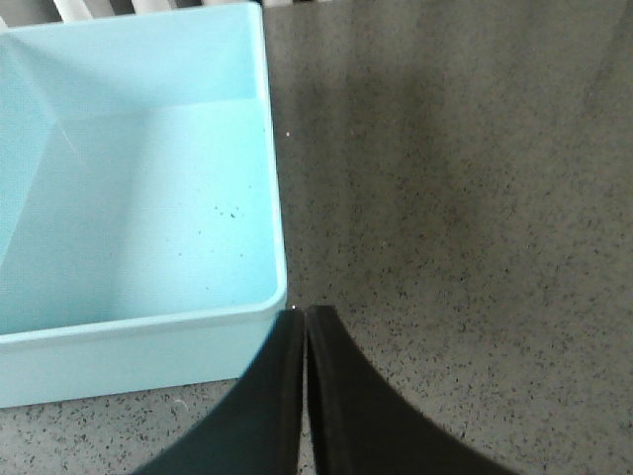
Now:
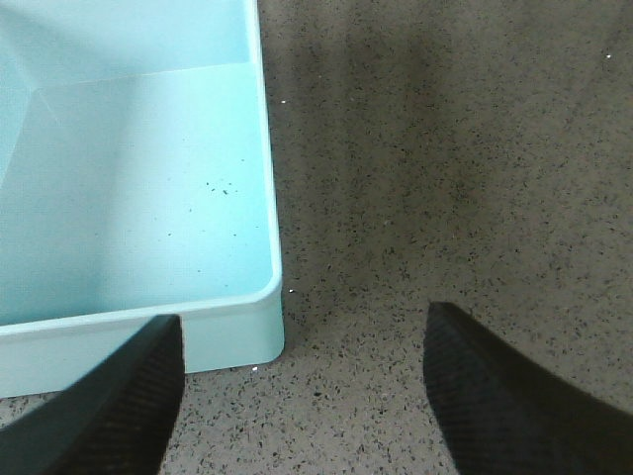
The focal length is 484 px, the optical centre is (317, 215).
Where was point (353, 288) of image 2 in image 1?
[353, 304]
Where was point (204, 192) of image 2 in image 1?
[213, 216]
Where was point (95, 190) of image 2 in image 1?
[110, 213]
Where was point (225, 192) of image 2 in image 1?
[232, 216]
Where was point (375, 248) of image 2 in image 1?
[373, 268]
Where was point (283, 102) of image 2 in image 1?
[287, 134]
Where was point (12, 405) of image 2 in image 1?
[28, 412]
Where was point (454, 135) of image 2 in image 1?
[447, 164]
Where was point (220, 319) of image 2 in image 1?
[230, 322]
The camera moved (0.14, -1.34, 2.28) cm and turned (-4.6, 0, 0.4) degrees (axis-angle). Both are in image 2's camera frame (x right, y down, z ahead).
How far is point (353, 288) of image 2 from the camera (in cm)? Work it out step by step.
In image 1: (353, 304)
Lens distortion: small
Corrected for the turn = (353, 304) rotated by (4.6, 0, -0.4) degrees = (353, 264)
Shift in y = 264 - 288 = -24 px
Pixels from centre = 264 - 215 = 49 px
Depth = (focal length * move down - pixels from centre * move ahead) / shift = (484 * (-1.34) - 49 * 2.28) / (-24) = (-648.56 - 111.72) / (-24) = -760.28 / (-24) = 31.7 cm
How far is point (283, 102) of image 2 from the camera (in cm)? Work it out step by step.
In image 1: (287, 134)
Lens distortion: small
Corrected for the turn = (287, 134) rotated by (4.6, 0, -0.4) degrees = (286, 94)
Shift in y = 94 - 102 = -8 px, too small to triangulate
Estimated depth: about 43.9 cm
